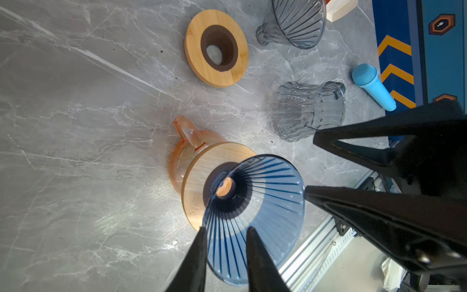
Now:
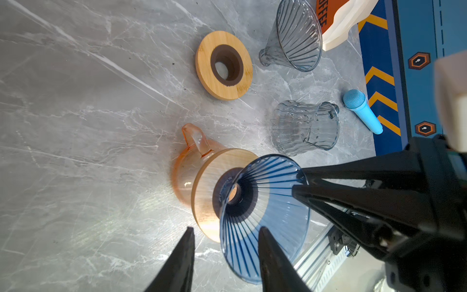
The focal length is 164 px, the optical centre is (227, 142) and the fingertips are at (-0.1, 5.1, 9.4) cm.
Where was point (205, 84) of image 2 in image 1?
[197, 71]
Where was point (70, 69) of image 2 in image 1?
[52, 67]
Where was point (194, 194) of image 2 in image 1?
[183, 189]
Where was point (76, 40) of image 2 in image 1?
[55, 34]
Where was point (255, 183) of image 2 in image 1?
[250, 181]
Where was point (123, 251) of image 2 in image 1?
[128, 243]
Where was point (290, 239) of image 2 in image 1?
[284, 235]
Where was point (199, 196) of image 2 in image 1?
[189, 189]
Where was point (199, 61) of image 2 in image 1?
[188, 46]
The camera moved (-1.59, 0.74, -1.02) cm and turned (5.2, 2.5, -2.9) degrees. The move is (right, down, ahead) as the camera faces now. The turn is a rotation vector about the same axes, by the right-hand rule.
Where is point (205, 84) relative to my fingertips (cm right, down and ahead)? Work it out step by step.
Match in image 1: (197, 71)
Lens distortion: small, but non-square pixels can throw off triangulation
Depth ≈ 24.5 cm
Right of the camera ≈ -3.3 cm
Down from the camera ≈ -8.1 cm
Offset = (right, down, depth) - fingertips = (-3.3, -8.1, 24.5) - (-0.1, 5.1, 9.4) = (-3.2, -13.2, 15.1) cm
If I closed now, would that point be between the fingertips? no
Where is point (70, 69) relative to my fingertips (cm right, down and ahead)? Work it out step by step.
Match in image 1: (52, 67)
Lens distortion: small
Without the rotation = (52, 67) rotated by (-5.2, -2.5, 2.9) degrees = (47, 72)
Disparity in x = 47 - 70 = -23 px
Pixels from centre = 47 - 227 = -180 px
Depth = (focal length · move right - pixels from centre · move ahead) / disparity = (164 · (-1.59) - (-180) · (-1.02)) / (-23) = (-260.76 - 183.6) / (-23) = -444.36 / (-23) = 19.3 cm
Right of the camera ≈ -18.6 cm
Down from the camera ≈ -8.1 cm
Offset = (right, down, depth) - fingertips = (-18.6, -8.1, 19.3) - (-0.1, 5.1, 9.4) = (-18.5, -13.2, 9.9) cm
If I closed now, would that point be between the fingertips? no
